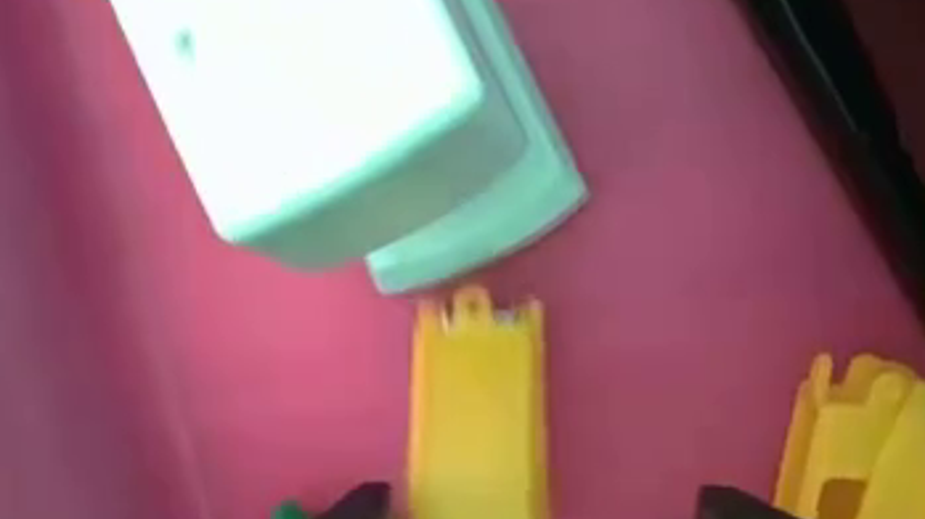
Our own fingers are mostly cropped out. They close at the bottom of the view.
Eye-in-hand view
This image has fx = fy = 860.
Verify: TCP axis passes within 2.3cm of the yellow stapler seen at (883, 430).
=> nope
